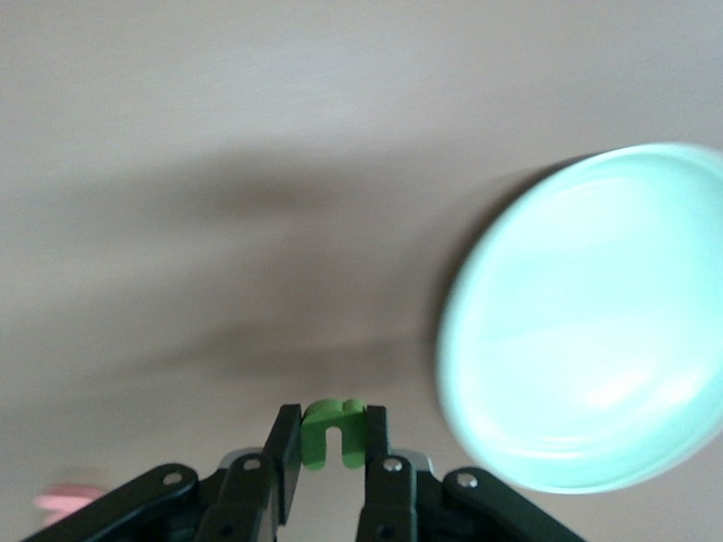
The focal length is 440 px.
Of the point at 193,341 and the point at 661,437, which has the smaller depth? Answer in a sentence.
It looks like the point at 193,341 is nearer.
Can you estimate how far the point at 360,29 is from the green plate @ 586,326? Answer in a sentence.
It's about 19 cm.
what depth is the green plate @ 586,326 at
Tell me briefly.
24 cm from the camera.
